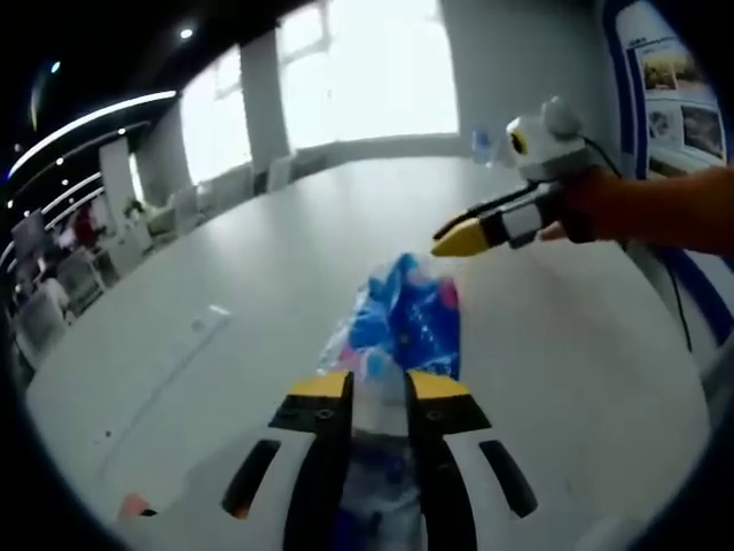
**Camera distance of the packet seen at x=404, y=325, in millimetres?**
Around 193 millimetres

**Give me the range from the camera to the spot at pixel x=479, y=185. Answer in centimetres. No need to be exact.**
Around 69 centimetres

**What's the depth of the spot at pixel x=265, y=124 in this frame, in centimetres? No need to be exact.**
Around 225 centimetres

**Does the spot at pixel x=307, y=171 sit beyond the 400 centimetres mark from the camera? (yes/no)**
No

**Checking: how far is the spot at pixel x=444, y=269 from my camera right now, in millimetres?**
Around 294 millimetres

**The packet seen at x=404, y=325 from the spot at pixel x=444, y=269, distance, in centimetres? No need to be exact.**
Around 13 centimetres

